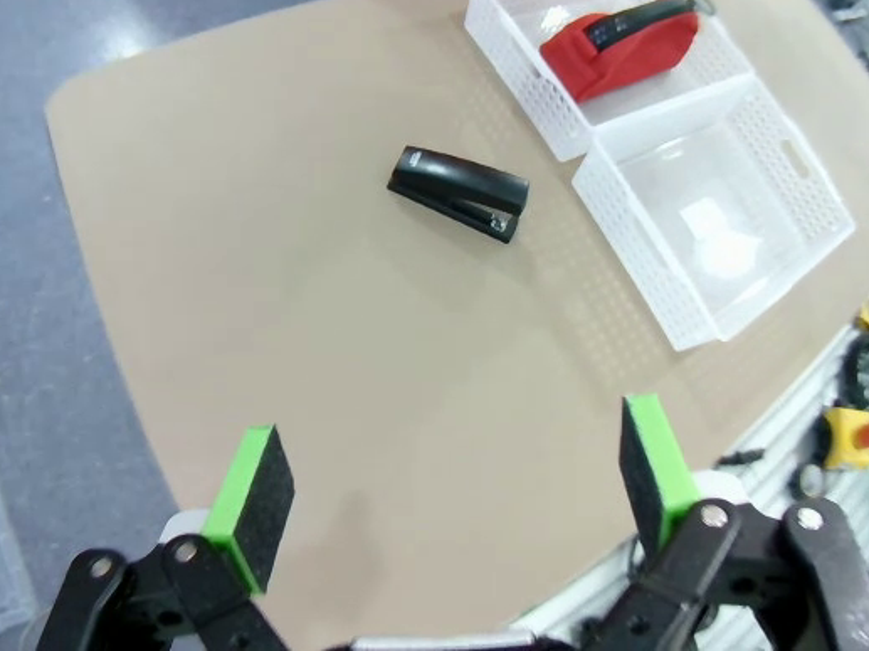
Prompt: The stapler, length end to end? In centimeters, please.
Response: roughly 11.1 centimeters

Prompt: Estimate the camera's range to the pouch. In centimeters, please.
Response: roughly 54.1 centimeters

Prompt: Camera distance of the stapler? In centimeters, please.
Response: roughly 50.3 centimeters

